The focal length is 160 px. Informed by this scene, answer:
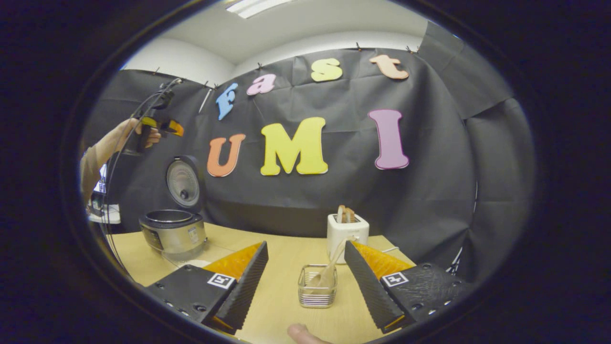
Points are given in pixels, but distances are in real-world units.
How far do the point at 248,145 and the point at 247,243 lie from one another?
0.574 metres

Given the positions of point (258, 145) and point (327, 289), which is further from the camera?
point (258, 145)

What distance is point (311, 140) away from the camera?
678 millimetres

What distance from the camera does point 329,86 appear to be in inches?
26.33

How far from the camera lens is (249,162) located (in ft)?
2.596

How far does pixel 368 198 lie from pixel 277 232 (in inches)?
18.07

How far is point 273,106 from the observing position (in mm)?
778

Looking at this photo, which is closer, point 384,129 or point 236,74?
point 384,129

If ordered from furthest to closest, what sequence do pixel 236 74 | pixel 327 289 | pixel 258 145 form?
pixel 236 74
pixel 258 145
pixel 327 289

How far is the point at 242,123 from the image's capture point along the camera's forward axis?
847mm

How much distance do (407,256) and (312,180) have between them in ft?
1.940

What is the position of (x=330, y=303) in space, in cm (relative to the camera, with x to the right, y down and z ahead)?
(5.3, 25.0, 21.2)

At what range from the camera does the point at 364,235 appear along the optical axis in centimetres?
40.4

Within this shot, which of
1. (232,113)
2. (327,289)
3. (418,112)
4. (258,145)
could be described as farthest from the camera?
(232,113)

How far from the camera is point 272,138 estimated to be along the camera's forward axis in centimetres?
75.5

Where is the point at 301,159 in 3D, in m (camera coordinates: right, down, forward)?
(-0.002, -0.136, 0.692)

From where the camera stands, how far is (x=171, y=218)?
35.5cm

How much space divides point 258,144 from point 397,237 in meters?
0.849

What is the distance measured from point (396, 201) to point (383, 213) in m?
0.081

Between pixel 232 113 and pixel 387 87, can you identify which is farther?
pixel 232 113

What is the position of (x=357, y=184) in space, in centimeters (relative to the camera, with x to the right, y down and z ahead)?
(22.2, -1.1, 60.3)

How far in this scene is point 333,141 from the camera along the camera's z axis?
25.26 inches

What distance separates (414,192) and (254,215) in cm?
75.7
